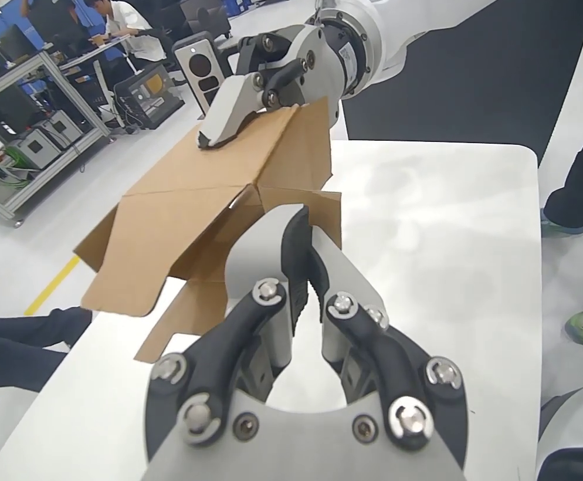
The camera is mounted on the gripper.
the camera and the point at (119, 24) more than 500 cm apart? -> no
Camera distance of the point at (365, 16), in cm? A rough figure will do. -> 21 cm
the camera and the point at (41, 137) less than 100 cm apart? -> no
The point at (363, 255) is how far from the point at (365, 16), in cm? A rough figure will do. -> 27 cm
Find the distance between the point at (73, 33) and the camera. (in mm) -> 2179 mm
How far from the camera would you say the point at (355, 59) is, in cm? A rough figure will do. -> 22 cm
